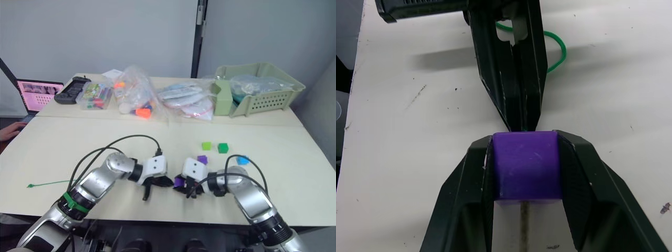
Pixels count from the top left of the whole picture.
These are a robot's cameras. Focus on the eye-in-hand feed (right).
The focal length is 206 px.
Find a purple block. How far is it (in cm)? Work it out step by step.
Position in the image: (527, 164)
Edges: (525, 131), (529, 200)
Apparent size = sqrt((529 - 525)**2 + (200 - 131)**2) = 69 px
True size ~ 2.8 cm
Distance from the camera = focal length * true size / apparent size = 206 * 2.8 / 69 = 8.4 cm
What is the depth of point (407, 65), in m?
0.148
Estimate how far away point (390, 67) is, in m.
0.146
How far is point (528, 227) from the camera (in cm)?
9.8
